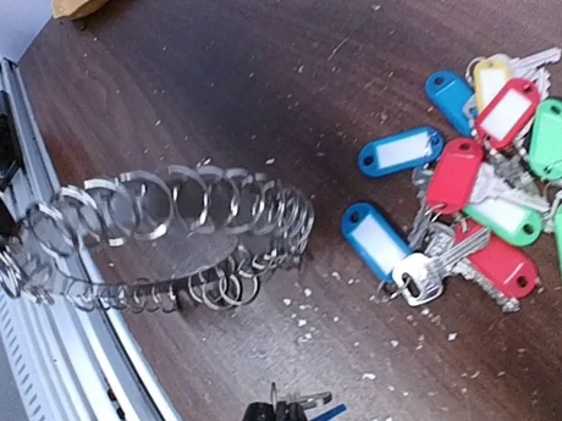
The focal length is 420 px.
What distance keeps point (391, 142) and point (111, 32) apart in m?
0.35

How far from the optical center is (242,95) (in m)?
0.29

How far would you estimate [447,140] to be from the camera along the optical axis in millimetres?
212

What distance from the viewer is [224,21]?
324mm

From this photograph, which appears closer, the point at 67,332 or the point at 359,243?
the point at 359,243

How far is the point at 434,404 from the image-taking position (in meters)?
0.18

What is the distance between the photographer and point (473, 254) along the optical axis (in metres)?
0.18

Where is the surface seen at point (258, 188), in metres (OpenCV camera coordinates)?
(-0.009, -0.008, 0.157)

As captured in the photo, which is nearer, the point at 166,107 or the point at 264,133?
the point at 264,133

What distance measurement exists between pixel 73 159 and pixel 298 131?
0.772 ft

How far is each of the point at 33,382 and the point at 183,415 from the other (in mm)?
174

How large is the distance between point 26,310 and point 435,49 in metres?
0.40

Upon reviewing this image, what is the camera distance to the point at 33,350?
31.3 centimetres

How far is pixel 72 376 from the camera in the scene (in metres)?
0.29

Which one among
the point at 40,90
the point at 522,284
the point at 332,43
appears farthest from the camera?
the point at 40,90

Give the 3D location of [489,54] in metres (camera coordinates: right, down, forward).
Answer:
(0.124, -0.092, 0.214)

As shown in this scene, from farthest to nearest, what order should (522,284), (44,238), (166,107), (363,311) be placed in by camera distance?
(166,107), (363,311), (522,284), (44,238)

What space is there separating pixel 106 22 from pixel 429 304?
1.468 feet

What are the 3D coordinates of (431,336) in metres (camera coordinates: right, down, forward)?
(0.074, 0.062, 0.189)

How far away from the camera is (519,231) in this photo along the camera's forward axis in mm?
177

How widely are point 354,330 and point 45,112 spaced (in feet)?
1.38

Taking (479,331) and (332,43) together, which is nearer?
(479,331)

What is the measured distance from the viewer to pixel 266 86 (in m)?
0.28
